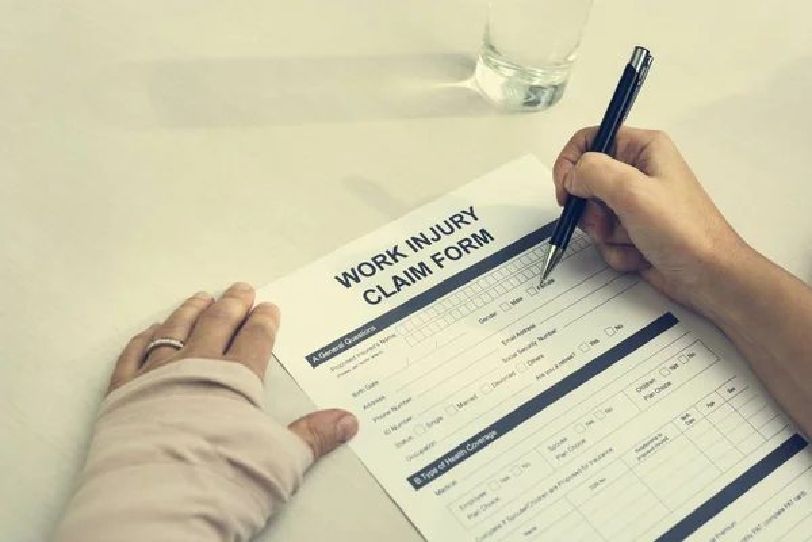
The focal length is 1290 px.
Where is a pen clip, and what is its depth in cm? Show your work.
Pixel: (642, 75)
Edges: (624, 119), (644, 49)
Apparent size = √((644 - 624)² + (119 - 49)²) = 73 px
True size ≈ 3.7 cm
Distance = focal length × true size / apparent size = 1290 × 3.7 / 73 = 65.4 cm
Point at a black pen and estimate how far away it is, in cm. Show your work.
Pixel: (598, 145)
Edges: (542, 281), (644, 50)
Apparent size = √((644 - 542)² + (281 - 50)²) = 253 px
True size ≈ 13.1 cm
Distance = focal length × true size / apparent size = 1290 × 13.1 / 253 = 66.8 cm
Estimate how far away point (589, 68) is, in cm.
77.4
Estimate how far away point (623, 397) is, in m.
0.64
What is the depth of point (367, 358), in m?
0.64
